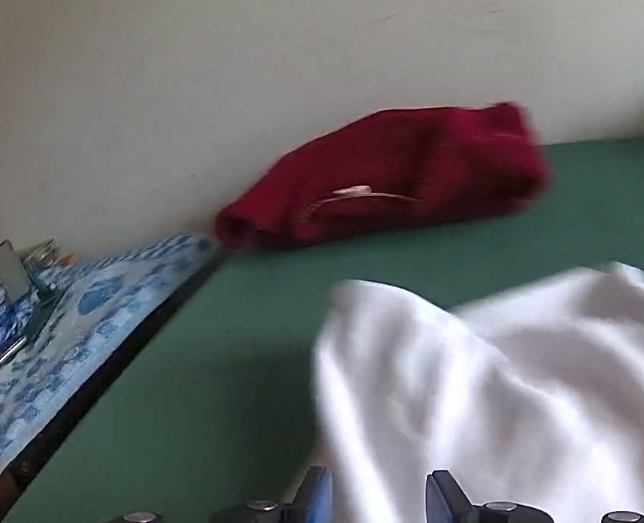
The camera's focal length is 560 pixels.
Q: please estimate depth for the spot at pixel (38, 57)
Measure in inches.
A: 29.2 in
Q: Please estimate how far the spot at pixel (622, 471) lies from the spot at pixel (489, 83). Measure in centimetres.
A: 43.3 cm
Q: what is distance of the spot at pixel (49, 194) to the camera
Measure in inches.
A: 35.2 in
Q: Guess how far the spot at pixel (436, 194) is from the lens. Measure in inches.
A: 15.9 in
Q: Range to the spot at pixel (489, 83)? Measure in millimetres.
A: 521 mm
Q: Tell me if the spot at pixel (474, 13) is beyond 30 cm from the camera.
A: yes
